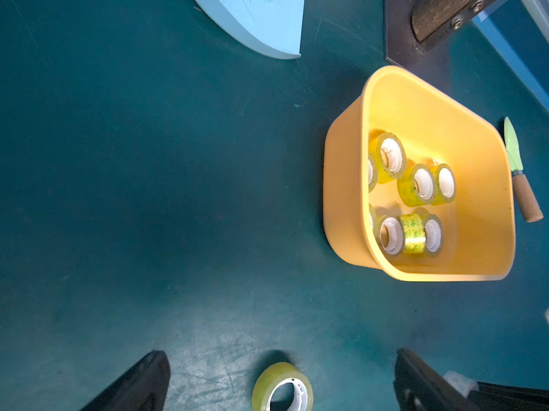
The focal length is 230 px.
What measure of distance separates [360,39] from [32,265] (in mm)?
338

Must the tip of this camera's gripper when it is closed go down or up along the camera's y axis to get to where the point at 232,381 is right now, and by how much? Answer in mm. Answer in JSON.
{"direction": "down", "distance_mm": 64}

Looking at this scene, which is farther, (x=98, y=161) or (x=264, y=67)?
(x=264, y=67)

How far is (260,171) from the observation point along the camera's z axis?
19.3cm

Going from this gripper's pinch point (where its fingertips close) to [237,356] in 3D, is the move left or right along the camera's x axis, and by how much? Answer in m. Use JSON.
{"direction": "left", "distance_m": 0.030}

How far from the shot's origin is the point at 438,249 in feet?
0.83

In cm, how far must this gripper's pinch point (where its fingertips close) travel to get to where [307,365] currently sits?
12.2

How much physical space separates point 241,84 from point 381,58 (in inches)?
7.51

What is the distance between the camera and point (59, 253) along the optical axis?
0.13m

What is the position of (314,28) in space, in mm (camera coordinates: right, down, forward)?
(40, -165, 239)

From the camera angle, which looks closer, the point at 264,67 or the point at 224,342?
the point at 224,342

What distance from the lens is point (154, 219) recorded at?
0.511 ft

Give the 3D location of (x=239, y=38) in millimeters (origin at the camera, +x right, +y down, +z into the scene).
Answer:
(-28, -128, 198)

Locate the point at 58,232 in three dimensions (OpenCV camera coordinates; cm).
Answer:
(-12.3, 1.5, 13.4)

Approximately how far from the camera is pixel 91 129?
0.15 m

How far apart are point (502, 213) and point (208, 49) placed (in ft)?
1.12

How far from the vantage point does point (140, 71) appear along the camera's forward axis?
6.48 inches

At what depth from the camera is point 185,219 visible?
0.16 meters

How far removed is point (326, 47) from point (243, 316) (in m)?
0.25

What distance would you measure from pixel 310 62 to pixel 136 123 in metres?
0.17

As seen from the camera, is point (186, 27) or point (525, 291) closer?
point (186, 27)

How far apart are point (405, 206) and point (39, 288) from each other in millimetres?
314

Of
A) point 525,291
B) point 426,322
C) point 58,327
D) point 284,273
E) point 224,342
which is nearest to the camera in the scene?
point 58,327

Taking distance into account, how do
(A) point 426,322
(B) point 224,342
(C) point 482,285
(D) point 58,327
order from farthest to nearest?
(C) point 482,285, (A) point 426,322, (B) point 224,342, (D) point 58,327

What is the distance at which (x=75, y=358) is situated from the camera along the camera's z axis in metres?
0.13

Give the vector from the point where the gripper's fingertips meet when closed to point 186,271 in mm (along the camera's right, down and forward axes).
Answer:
(-64, -13, 68)

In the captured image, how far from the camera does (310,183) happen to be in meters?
0.21
